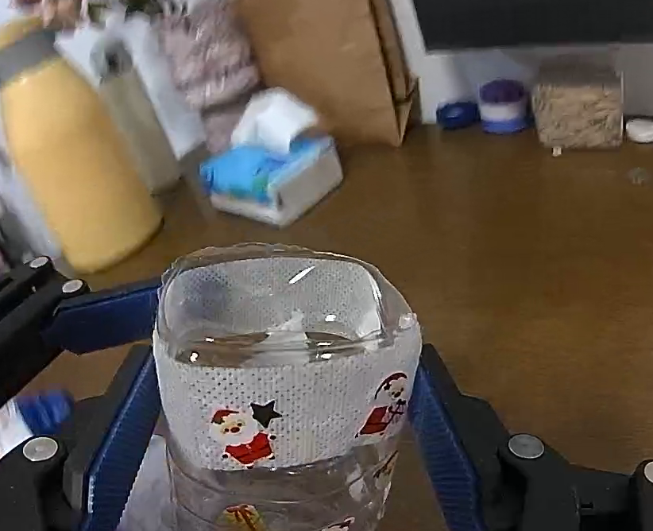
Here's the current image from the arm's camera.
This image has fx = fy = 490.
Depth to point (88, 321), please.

About 139 millimeters.

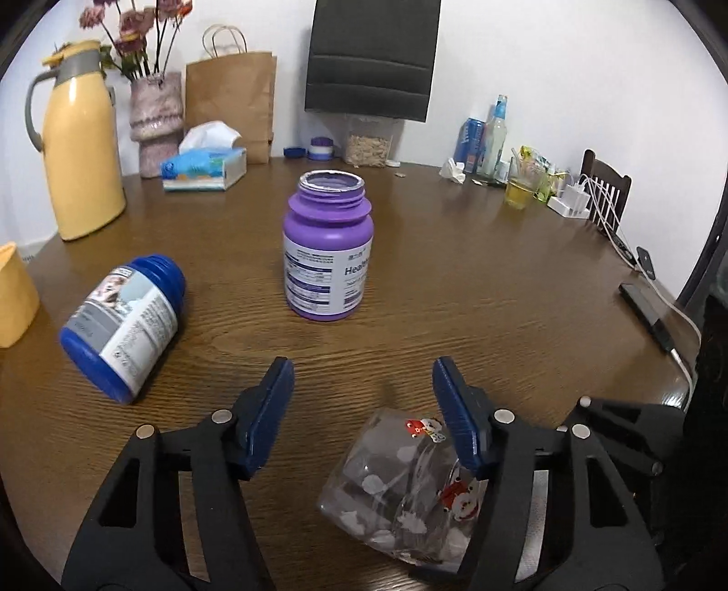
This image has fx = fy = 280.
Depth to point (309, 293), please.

About 191 millimeters.

